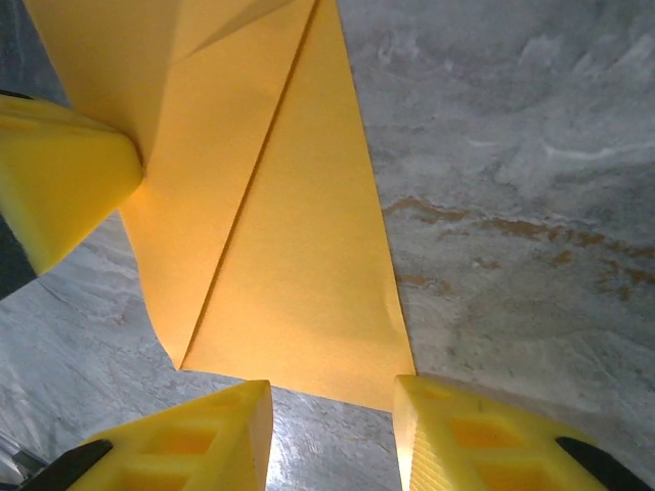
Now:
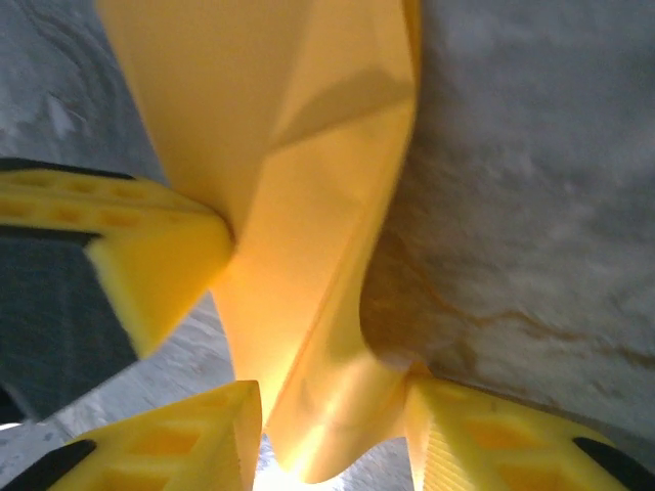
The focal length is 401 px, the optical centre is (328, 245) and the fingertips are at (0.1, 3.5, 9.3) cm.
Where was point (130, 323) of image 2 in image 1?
[24, 235]
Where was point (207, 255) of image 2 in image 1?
[113, 172]
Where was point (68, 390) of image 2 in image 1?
out of view
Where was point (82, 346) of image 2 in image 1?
out of view
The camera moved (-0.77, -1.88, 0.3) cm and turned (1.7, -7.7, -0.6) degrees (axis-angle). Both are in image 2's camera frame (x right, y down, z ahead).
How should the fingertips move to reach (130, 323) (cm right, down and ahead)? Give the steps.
Same point in image 1: (24, 235)
Lens distortion: small
Corrected for the turn = (24, 235) rotated by (-1.7, 7.7, 0.6) degrees = (102, 245)
Disparity in y = 245 − 323 = -78 px
Pixels from centre = 245 − 245 = 0 px
Depth = (focal length × move down − pixels from centre × move ahead) ÷ disparity = (401 × (-1.88) − 0 × 0.3) ÷ (-78) = (-753.88 − 0) ÷ (-78) = -753.88 ÷ (-78) = 9.7 cm
Right of the camera = (x − centre x) × depth ÷ focal length = (130 − 328) × 9.7 ÷ 401 = -4.8 cm
Down from the camera = (y − centre y) × depth ÷ focal length = (323 − 245) × 9.7 ÷ 401 = 1.9 cm
From the fingertips = (right, down, depth) − fingertips = (-4.8, 1.9, 9.7) − (0.1, 3.5, 9.3) = (-4.9, -1.6, 0.4) cm
Would closing now pinch that exact spot? maybe
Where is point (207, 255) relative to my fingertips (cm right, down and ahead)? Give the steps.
Same point in image 1: (113, 172)
Lens distortion: small
Corrected for the turn = (113, 172) rotated by (-1.7, 7.7, 0.6) degrees = (180, 186)
Disparity in y = 186 − 255 = -69 px
Pixels from centre = 186 − 245 = -59 px
Depth = (focal length × move down − pixels from centre × move ahead) ÷ disparity = (401 × (-1.88) − (-59) × 0.3) ÷ (-69) = (-753.88 − (-17.7)) ÷ (-69) = -736.18 ÷ (-69) = 10.7 cm
Right of the camera = (x − centre x) × depth ÷ focal length = (207 − 328) × 10.7 ÷ 401 = -3.2 cm
Down from the camera = (y − centre y) × depth ÷ focal length = (255 − 245) × 10.7 ÷ 401 = 0.3 cm
From the fingertips = (right, down, depth) − fingertips = (-3.2, 0.3, 10.7) − (0.1, 3.5, 9.3) = (-3.3, -3.2, 1.4) cm
Would closing now pinch that exact spot? no
